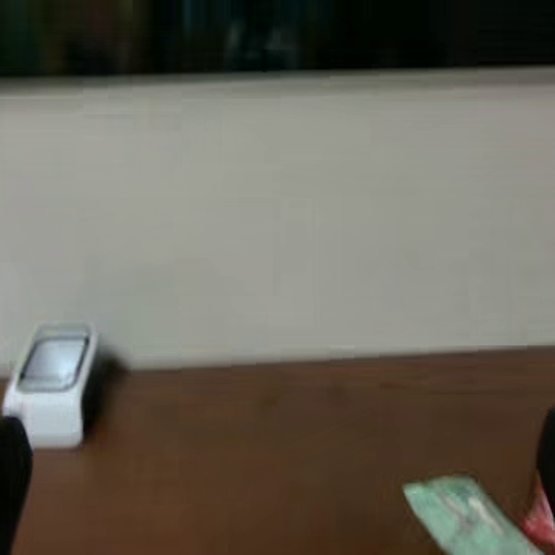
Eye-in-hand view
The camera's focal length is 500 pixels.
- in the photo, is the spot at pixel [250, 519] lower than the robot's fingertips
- Yes.
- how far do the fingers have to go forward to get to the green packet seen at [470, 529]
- Looks like 22.0 cm.
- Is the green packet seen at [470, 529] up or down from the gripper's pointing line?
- The gripper should go down.
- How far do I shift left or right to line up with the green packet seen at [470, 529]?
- Maybe 16.2 cm right.
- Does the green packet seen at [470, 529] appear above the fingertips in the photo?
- No.
